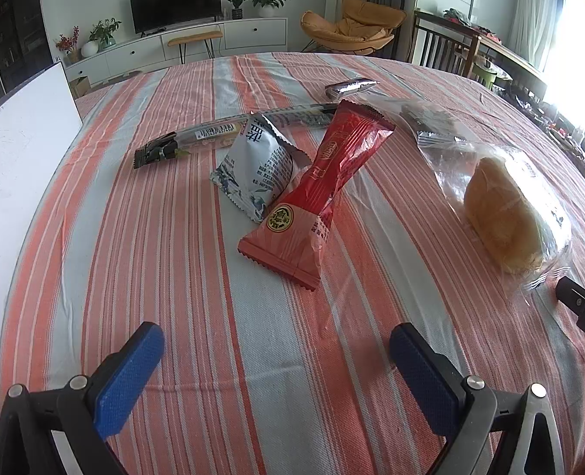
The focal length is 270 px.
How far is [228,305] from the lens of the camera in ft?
0.394

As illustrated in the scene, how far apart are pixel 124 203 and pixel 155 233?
0.045 metres

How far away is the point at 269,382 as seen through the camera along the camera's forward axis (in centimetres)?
9.9

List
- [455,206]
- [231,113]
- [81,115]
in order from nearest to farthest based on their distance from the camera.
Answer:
[455,206] < [231,113] < [81,115]

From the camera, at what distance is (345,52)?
1.632 metres

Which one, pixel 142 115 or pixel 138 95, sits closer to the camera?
pixel 142 115

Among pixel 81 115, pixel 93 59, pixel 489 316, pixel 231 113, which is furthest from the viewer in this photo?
pixel 93 59

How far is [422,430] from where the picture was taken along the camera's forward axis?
8.5 cm

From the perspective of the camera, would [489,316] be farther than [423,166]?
No

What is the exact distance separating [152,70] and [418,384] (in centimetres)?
299.9

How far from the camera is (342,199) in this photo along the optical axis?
0.169m

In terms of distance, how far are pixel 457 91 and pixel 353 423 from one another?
58.6cm

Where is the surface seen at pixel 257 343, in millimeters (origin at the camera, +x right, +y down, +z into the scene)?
(-15, 46, 110)

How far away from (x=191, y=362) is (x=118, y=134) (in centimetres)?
24.7

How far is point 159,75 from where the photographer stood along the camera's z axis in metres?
0.353

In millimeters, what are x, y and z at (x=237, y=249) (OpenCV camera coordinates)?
(-28, 6, 136)

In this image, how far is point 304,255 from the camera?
0.127m

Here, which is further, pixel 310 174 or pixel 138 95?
pixel 138 95

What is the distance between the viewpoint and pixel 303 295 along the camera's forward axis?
126 mm

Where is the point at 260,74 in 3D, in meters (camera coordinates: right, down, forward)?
(-0.042, -0.233, 0.327)

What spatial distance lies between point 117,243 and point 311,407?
14.0cm

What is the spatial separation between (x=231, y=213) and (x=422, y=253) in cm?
11.7

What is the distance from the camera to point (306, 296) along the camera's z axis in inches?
4.94
